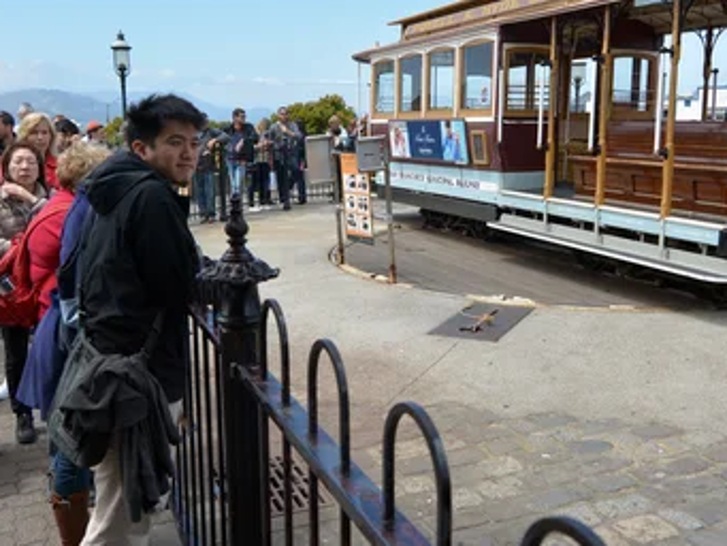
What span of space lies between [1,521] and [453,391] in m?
2.83

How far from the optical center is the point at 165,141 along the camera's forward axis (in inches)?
102

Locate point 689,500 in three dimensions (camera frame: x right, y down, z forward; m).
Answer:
(1.58, 1.09, 3.90)

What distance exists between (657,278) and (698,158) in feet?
4.41

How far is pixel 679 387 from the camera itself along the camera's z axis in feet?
18.1

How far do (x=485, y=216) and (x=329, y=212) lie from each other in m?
5.80

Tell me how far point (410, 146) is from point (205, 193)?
440 centimetres

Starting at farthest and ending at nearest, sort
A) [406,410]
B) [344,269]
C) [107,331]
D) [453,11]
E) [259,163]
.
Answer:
[259,163] > [453,11] > [344,269] > [107,331] > [406,410]

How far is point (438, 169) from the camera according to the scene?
12165 mm

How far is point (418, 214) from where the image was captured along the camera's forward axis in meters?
15.6

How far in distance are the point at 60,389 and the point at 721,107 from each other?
352 inches

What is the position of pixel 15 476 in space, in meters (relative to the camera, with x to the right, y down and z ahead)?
(-1.82, 1.06, 4.34)

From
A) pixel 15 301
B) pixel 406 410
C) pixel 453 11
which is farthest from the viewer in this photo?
pixel 453 11

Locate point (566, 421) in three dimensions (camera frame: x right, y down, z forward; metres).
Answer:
(1.24, 0.90, 4.95)

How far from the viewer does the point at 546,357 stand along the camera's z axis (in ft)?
20.3

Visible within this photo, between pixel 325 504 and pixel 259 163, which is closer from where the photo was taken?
pixel 325 504

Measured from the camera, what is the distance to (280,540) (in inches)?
143

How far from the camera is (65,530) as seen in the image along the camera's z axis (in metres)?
3.04

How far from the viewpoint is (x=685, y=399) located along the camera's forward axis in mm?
5291

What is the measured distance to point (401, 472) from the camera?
170 inches

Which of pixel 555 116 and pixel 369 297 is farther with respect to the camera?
pixel 555 116

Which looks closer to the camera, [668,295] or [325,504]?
[325,504]

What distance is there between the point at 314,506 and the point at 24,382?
6.09 ft
